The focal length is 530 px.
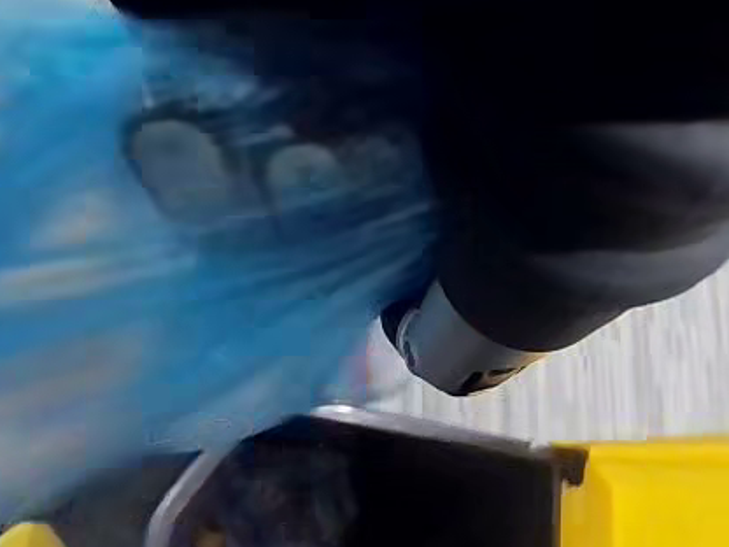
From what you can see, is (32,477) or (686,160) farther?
(32,477)

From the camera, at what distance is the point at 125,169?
0.116 meters

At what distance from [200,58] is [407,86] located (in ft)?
0.118

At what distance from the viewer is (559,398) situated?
103.0cm

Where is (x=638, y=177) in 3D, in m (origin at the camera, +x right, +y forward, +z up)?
(0.036, 0.065, 0.012)

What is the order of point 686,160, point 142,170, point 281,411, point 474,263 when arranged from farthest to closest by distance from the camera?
point 281,411 → point 142,170 → point 474,263 → point 686,160

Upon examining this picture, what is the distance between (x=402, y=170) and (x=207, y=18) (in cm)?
4.0

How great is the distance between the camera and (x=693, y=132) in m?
0.063

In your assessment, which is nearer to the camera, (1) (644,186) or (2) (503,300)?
(1) (644,186)

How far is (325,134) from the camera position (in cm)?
9.2

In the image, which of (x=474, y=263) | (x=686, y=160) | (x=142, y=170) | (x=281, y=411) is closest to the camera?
(x=686, y=160)

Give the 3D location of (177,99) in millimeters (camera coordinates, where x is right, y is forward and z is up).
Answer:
(-32, 98, 30)

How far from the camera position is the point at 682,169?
0.065 meters

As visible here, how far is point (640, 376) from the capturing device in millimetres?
1226

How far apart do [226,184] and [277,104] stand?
0.061ft

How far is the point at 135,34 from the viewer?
0.097 meters

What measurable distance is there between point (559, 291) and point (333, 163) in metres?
0.045

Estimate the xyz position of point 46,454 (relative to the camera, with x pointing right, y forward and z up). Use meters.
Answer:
(-0.082, 0.149, -0.047)

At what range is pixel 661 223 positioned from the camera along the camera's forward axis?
0.072 meters

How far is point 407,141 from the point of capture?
0.294ft

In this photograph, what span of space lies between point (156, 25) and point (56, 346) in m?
0.094

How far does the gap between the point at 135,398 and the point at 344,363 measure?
0.054 m

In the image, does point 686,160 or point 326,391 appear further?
point 326,391
